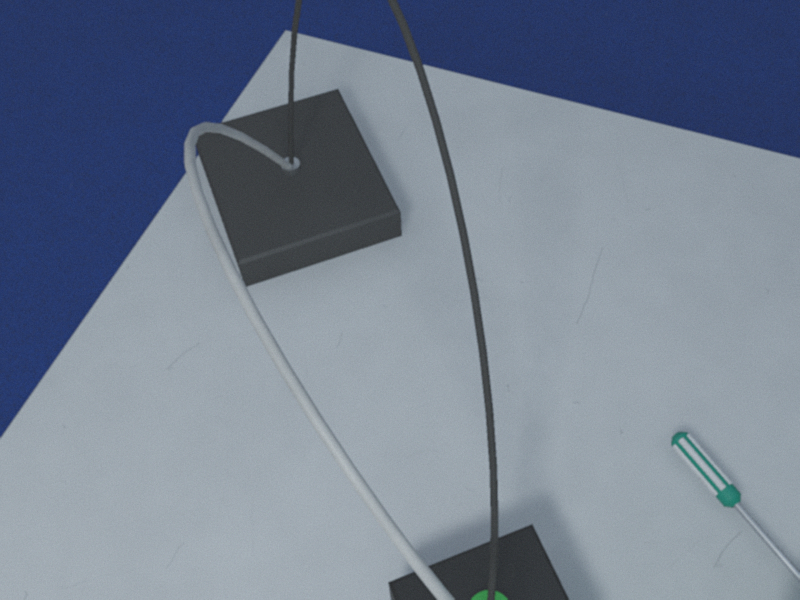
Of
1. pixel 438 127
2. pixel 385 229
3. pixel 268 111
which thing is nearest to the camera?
pixel 438 127

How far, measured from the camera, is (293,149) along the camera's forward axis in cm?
58.4

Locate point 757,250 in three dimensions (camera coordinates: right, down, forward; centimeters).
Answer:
(24.3, -3.4, 58.5)

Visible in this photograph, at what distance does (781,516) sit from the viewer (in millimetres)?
484

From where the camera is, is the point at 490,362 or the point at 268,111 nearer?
the point at 490,362

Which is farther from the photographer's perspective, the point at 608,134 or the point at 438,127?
the point at 608,134

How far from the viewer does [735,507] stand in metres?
0.480

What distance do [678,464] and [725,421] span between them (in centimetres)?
4.3

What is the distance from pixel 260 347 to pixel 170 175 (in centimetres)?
105.3

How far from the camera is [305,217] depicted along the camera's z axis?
57.4 cm

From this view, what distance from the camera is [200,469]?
509 mm

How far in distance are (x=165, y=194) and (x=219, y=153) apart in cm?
94.1

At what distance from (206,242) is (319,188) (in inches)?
3.52

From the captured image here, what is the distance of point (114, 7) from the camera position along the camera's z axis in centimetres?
178.7

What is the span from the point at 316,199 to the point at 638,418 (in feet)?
0.829

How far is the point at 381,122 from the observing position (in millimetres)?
662

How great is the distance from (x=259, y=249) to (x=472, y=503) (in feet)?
0.694

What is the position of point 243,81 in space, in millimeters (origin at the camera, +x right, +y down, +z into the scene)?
(-301, -420, 1653)

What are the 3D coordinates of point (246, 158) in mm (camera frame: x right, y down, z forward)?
(-108, -100, 605)

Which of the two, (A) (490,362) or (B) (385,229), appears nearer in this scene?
(A) (490,362)

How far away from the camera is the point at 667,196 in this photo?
2.011 feet

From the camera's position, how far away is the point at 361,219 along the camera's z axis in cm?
57.2

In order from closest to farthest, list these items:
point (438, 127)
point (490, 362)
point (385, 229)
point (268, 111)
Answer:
point (438, 127), point (490, 362), point (385, 229), point (268, 111)
